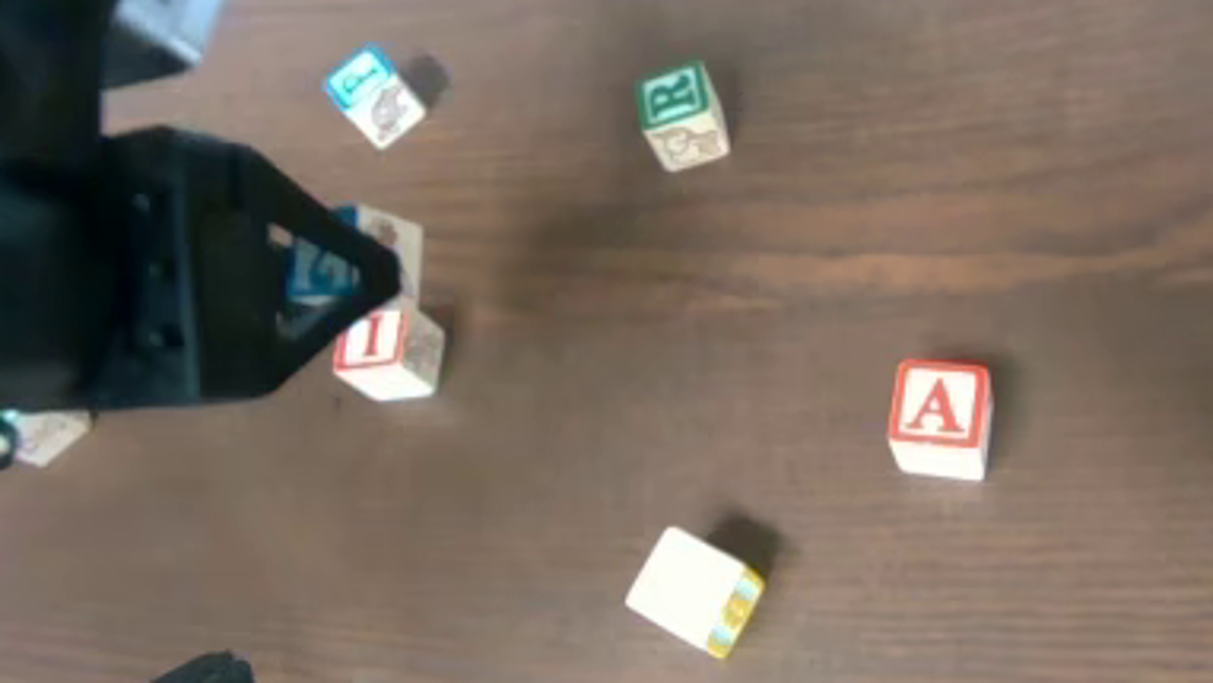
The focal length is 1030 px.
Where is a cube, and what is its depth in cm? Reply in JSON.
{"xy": [700, 586], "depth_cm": 33.8}
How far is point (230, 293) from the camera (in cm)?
24.8
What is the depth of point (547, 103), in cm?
48.6
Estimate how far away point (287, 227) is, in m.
0.274
